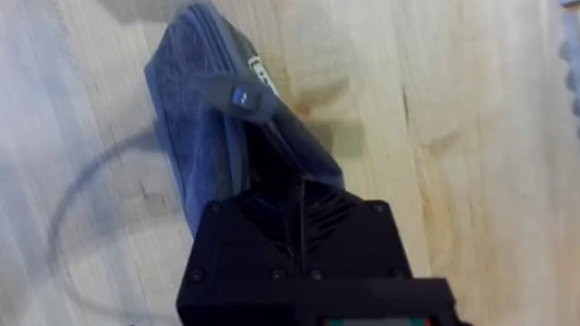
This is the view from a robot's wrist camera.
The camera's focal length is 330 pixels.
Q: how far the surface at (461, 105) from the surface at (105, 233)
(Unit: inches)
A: A straight line from the surface at (461, 105) to the surface at (105, 233) would be 11.7 in long.
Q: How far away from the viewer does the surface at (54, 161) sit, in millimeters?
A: In this image, the depth of the surface at (54, 161) is roughly 223 mm.
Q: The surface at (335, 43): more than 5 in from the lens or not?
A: Yep.
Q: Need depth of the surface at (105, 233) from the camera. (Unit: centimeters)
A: From where the picture was taken, the surface at (105, 233) is about 23.6 cm away.
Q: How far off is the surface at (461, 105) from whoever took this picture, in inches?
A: The range from the camera to the surface at (461, 105) is 11.1 in.
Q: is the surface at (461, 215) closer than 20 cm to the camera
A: Nope.
